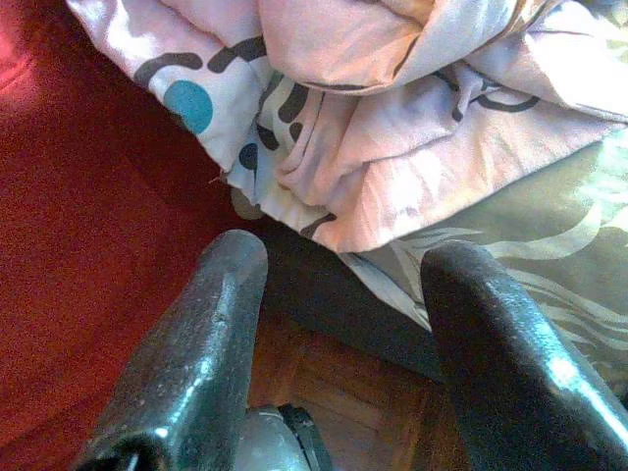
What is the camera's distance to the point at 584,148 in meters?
0.213

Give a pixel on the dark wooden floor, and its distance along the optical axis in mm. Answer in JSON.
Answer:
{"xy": [344, 382], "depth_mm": 539}

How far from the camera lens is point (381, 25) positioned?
0.536ft

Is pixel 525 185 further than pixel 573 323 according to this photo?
No

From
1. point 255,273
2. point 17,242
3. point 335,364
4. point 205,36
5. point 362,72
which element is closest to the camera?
point 255,273

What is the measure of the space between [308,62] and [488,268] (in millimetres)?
130

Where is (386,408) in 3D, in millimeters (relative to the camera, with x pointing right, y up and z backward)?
(96, -234, -529)

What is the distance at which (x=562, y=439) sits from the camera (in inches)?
2.13

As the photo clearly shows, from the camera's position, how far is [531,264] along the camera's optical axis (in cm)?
24.7

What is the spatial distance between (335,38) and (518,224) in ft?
0.490

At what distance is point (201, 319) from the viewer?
0.210ft

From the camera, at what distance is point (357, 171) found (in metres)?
0.203

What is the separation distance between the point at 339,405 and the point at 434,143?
0.428 m

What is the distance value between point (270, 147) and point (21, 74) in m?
0.137

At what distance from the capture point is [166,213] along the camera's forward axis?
325 mm

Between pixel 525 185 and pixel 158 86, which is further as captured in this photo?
pixel 525 185

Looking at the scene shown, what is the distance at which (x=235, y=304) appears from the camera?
0.071 m

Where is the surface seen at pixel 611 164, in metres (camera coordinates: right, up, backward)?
(0.163, 0.039, -0.213)
